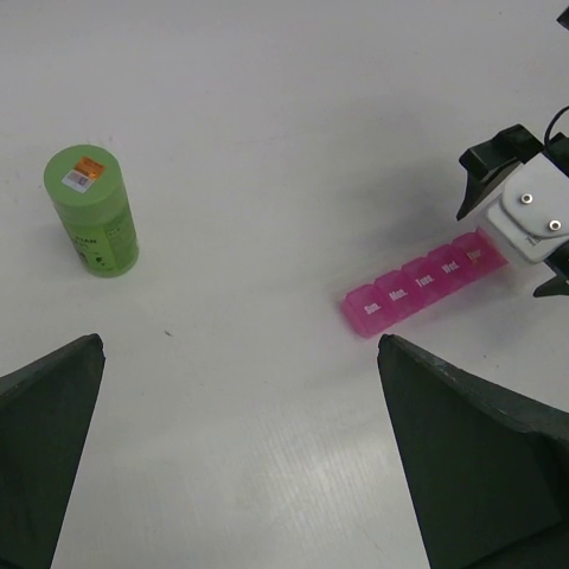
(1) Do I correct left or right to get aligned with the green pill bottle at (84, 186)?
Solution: left
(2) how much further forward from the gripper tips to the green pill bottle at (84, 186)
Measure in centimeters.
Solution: around 15.8 centimeters
